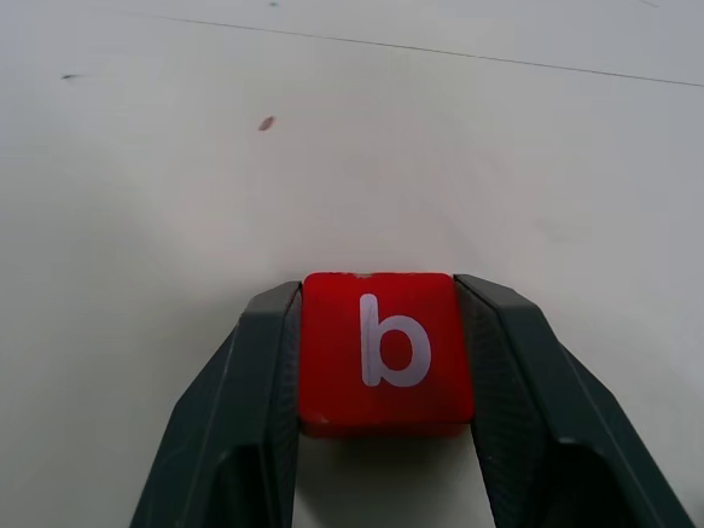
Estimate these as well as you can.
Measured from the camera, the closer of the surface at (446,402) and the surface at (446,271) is the surface at (446,402).
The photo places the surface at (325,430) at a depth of 8.5 cm.
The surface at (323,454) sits 9.7 cm from the camera.
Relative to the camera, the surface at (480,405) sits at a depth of 8.2 cm.
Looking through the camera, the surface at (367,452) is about 9.8 cm away.
